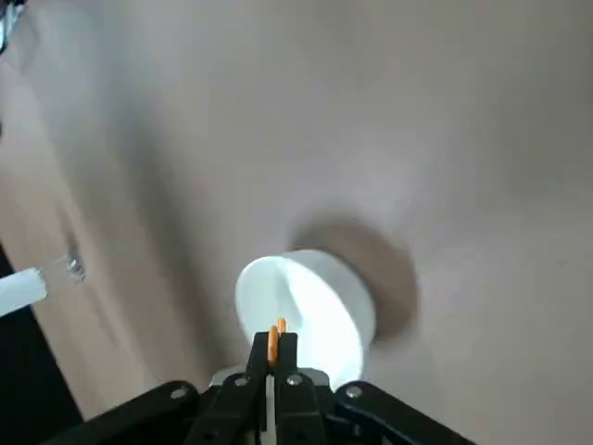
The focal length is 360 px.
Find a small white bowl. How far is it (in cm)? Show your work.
Location: (308, 287)
Endpoints: (242, 270), (370, 344)
Apparent span = sqrt((370 - 242)^2 + (344 - 270)^2) = 148 px
Physical span: about 10.8 cm
Distance from the camera = focal length * physical span / apparent span = 360 * 10.8 / 148 = 26.3 cm
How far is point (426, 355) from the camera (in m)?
0.251
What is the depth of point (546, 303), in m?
0.194
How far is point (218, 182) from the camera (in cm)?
32.9
